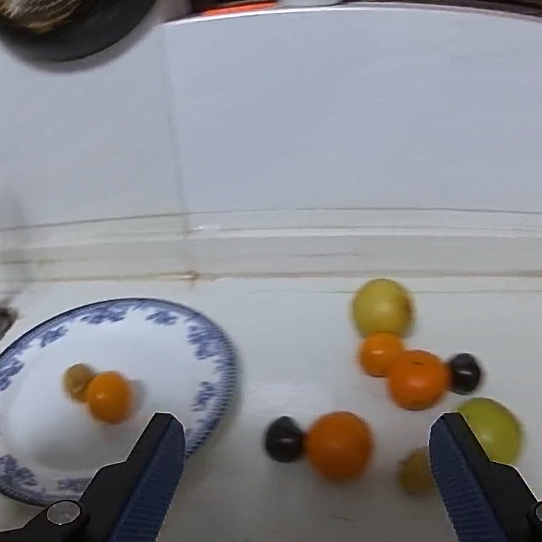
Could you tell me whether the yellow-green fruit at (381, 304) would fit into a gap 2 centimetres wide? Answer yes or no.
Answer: No
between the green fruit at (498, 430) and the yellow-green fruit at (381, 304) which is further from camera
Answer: The yellow-green fruit
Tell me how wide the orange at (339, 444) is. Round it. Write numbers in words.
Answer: Four centimetres
